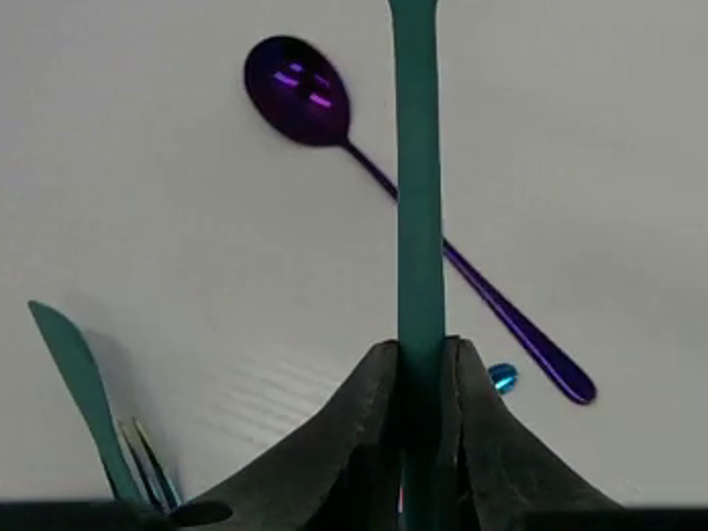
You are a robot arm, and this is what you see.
Query: Find the depth of the surface at (333, 370).
Result: 318mm
Query: Depth to the surface at (211, 203), please.
Result: 358mm
Query: The surface at (621, 211) vs the surface at (23, 207): is the first one nearer the camera?
Result: yes
Query: depth of the surface at (651, 178)
Result: 315mm
Query: depth from camera for the surface at (672, 350)
Result: 289mm
